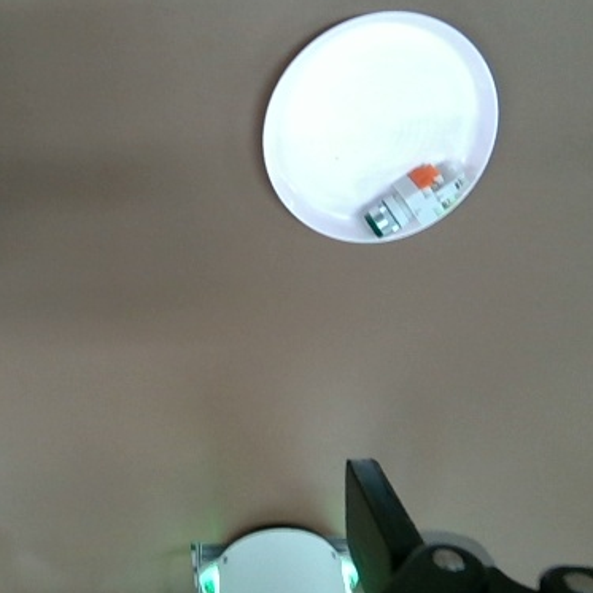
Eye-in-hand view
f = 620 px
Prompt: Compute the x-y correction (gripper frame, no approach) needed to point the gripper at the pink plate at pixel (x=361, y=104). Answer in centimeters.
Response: right 13.7 centimetres / up 13.6 centimetres

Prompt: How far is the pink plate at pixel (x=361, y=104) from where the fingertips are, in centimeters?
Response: approximately 39.0 centimetres

